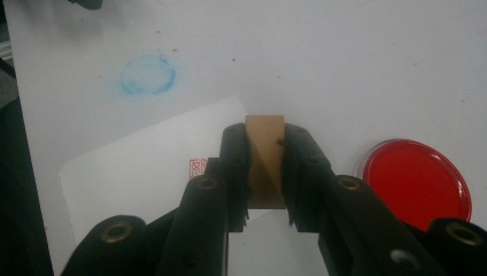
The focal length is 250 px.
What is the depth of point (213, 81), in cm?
22.5
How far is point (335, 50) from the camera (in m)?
0.246
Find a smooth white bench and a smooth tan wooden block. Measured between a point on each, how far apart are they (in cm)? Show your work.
Smooth white bench: at (345, 56), depth ≈ 24.3 cm
Smooth tan wooden block: at (264, 158), depth ≈ 9.8 cm
Difference in the image plane ≈ 12.6 cm
Depth difference = 24.3 − 9.8 = 14.5 cm
Total distance = √(difference in the image plane² + depth difference²) = √(12.6² + 14.5²) = 19.2 cm
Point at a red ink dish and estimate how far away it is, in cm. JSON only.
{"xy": [417, 183], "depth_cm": 18.3}
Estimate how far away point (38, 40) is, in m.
0.236
